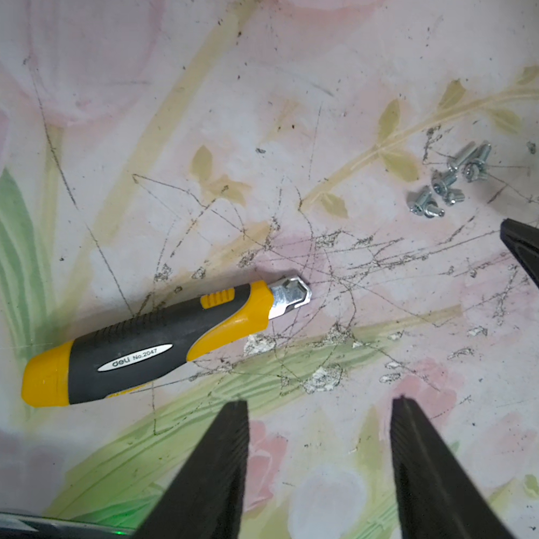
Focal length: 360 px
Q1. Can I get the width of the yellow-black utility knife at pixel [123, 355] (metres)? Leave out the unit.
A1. 0.032

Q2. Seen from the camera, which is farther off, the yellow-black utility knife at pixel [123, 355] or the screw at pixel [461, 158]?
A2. screw

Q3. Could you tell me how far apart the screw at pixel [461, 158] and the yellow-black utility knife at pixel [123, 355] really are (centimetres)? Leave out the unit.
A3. 22.9

